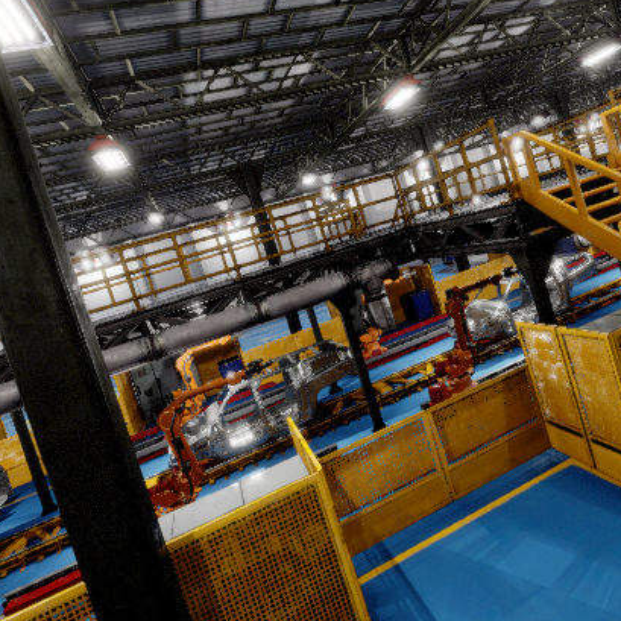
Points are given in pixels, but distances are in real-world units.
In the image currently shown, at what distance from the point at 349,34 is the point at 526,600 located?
11.6 metres

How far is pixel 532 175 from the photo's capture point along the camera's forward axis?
22.3ft

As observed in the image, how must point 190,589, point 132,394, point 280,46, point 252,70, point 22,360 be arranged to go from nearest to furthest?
point 22,360
point 190,589
point 280,46
point 252,70
point 132,394

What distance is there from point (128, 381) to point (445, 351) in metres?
11.6

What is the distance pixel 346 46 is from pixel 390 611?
37.8ft

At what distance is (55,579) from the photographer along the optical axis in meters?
9.64

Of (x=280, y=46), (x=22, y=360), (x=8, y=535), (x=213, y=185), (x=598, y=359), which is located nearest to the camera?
(x=22, y=360)

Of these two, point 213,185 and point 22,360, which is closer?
point 22,360

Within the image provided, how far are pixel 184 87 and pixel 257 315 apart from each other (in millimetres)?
6472

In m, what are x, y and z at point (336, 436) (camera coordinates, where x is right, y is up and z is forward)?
(0.69, -2.85, 11.87)

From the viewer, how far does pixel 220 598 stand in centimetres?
514

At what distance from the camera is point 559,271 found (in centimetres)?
1338

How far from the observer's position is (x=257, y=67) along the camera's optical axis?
1176 cm

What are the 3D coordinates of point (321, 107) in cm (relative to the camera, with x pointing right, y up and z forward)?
(42, 754, 1712)

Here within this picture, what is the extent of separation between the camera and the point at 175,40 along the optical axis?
9.38 metres

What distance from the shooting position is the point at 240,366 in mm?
18664

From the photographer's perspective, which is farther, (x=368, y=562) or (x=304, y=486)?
(x=368, y=562)

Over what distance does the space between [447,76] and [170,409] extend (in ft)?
51.2

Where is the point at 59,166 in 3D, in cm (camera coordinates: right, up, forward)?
(-791, 475, 1620)

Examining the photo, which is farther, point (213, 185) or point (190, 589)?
point (213, 185)

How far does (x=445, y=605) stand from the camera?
237 inches

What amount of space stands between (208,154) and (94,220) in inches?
498

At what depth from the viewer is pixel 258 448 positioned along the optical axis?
39.8ft
